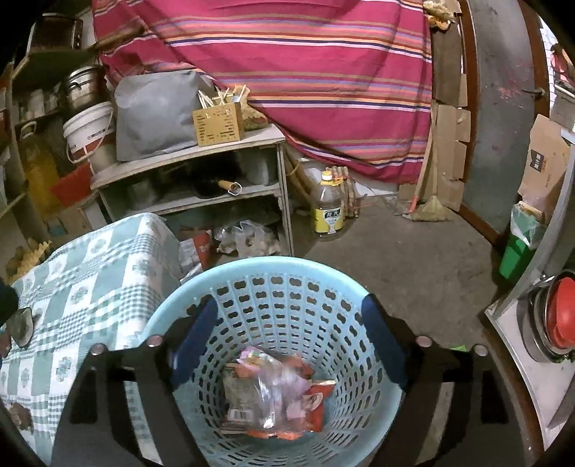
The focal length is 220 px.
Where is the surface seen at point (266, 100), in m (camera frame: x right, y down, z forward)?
(-0.096, -0.600, 0.849)

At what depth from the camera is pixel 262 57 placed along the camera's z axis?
728 millimetres

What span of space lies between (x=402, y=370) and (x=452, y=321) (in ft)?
2.878

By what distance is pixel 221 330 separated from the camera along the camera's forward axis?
0.276 m

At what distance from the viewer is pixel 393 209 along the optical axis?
1277mm

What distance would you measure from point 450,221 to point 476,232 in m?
0.201

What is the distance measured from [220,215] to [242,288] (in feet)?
2.533

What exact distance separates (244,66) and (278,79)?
168 mm

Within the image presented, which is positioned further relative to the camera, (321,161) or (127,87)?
(321,161)

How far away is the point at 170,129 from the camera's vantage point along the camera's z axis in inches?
24.98

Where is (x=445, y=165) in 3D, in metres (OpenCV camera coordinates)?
(1.017, -0.455, 1.120)

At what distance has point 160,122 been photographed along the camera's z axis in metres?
0.612

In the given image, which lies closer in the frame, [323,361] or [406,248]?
[323,361]

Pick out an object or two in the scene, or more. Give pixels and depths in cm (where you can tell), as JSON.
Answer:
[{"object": "green bin", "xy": [518, 252]}, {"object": "oil bottle", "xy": [327, 208], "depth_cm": 99.2}, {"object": "light blue perforated basket", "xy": [288, 268], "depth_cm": 25.7}]

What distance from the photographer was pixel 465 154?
969mm

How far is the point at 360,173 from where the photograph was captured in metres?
1.196

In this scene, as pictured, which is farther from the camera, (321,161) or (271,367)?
(321,161)

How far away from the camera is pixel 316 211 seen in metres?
1.011
